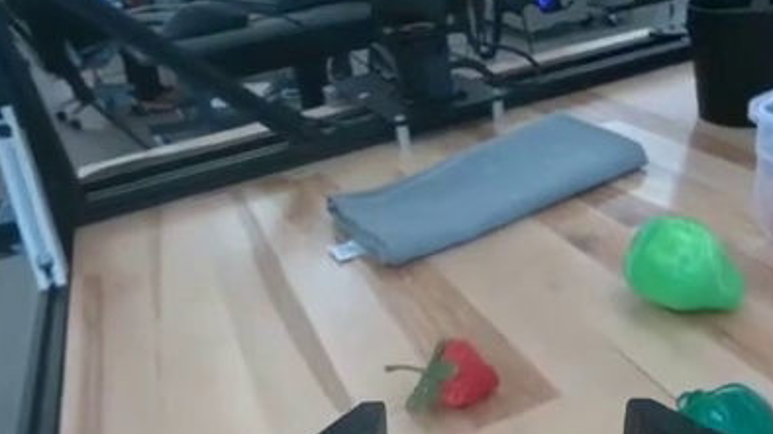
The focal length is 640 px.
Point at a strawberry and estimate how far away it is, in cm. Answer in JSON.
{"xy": [450, 378], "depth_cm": 29.3}
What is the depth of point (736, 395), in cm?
23.2
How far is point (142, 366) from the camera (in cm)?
36.9
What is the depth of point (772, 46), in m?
0.517
